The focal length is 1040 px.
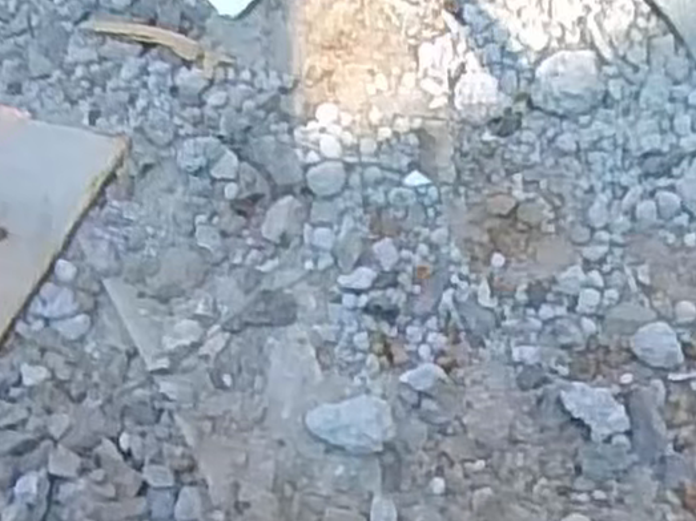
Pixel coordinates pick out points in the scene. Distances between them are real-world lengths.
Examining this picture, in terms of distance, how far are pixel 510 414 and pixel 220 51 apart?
316 mm

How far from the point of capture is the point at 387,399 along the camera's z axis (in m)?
0.607

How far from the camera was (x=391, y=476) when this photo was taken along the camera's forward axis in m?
0.585

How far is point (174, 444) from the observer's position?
1.911 ft

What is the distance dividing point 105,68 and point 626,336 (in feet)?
1.255

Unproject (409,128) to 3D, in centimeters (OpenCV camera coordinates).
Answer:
(3.9, -8.4, 66.2)

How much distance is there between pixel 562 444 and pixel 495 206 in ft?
0.495

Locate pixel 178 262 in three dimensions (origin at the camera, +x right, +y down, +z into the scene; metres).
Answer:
(-0.104, 0.001, 0.641)

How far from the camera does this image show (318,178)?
2.174ft

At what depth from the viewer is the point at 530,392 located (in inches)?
23.64

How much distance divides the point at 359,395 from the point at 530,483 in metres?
0.108

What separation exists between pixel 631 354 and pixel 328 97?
0.255 metres

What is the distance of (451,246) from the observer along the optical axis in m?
0.642

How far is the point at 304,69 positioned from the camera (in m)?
0.696

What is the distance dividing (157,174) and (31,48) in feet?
0.445

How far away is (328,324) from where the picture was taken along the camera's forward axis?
629mm

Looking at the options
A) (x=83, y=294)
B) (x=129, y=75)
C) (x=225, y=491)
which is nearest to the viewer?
(x=225, y=491)

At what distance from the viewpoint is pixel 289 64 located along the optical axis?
0.704 meters

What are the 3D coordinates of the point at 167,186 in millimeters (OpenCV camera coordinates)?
(-116, -47, 665)

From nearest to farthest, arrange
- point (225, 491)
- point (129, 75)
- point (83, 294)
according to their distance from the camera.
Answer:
1. point (225, 491)
2. point (83, 294)
3. point (129, 75)

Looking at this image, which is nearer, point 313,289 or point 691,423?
point 691,423

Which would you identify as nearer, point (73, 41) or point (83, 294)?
point (83, 294)
